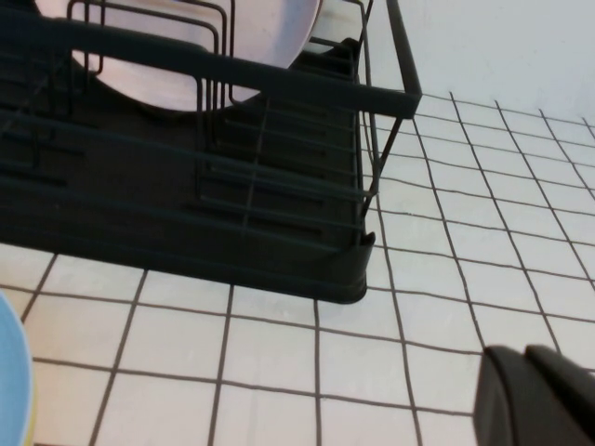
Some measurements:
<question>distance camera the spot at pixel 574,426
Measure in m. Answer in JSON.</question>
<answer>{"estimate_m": 0.084}</answer>
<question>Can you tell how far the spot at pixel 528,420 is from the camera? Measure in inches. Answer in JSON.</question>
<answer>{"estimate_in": 3.3}</answer>
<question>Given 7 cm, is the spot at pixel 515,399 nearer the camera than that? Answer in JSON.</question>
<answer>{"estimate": false}</answer>
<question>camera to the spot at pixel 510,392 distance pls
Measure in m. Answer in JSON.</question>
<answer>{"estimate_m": 0.093}</answer>
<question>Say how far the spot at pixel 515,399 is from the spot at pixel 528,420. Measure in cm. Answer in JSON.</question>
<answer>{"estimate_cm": 0.6}</answer>
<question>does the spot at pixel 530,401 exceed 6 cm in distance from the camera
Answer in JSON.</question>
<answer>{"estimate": true}</answer>
